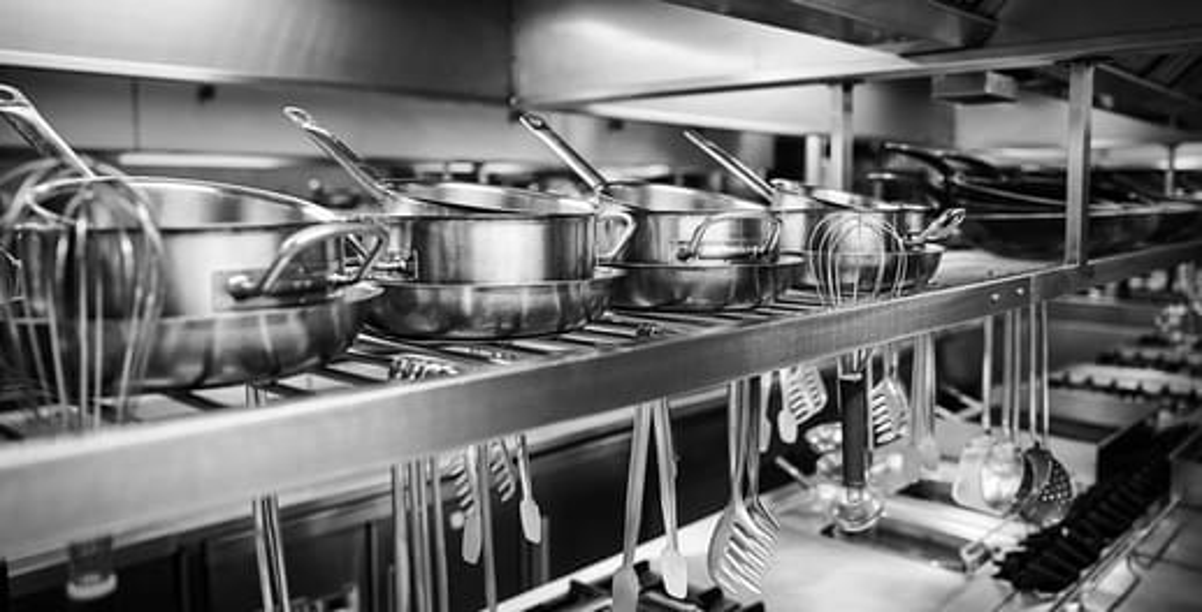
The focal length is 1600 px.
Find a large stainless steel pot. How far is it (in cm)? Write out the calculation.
Pixel: (200, 242)
Edge pixels: (15, 228), (372, 256)
Size in pixels = √((372 - 15)² + (256 - 228)²) = 358 px
True size ≈ 28.3 cm
Depth = focal length × true size / size in pixels = 1600 × 28.3 / 358 = 126.5 cm
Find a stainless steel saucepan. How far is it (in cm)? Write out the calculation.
Pixel: (474, 223)
Edge pixels: (284, 112), (613, 256)
Size in pixels = √((613 - 284)² + (256 - 112)²) = 359 px
True size ≈ 33.3 cm
Depth = focal length × true size / size in pixels = 1600 × 33.3 / 359 = 148.4 cm
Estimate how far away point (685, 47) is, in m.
2.940
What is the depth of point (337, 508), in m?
3.154
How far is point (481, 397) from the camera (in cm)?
129.5
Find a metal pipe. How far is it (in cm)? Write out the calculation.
Pixel: (1077, 161)
Edge pixels: (1075, 265), (1080, 63)
Size in pixels = √((1080 - 1075)² + (265 - 63)²) = 202 px
True size ≈ 30.7 cm
Depth = focal length × true size / size in pixels = 1600 × 30.7 / 202 = 243.2 cm
